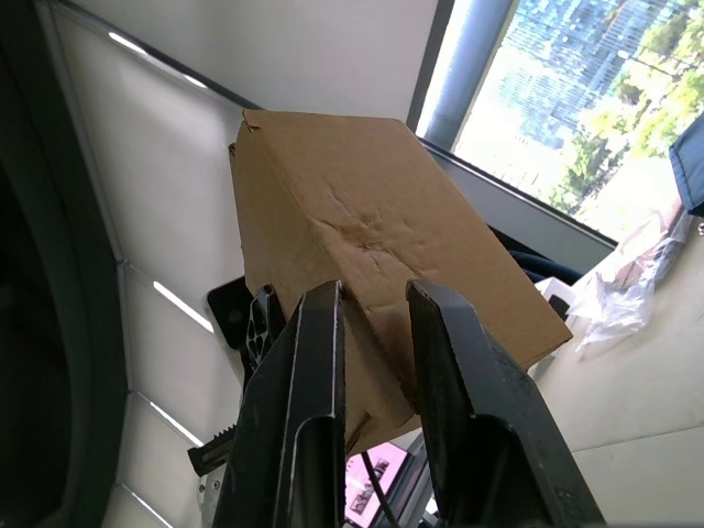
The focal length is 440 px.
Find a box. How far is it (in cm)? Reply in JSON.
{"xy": [374, 208], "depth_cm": 12.8}
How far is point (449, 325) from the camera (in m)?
0.07
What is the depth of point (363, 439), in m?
0.11
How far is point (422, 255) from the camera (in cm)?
12.4
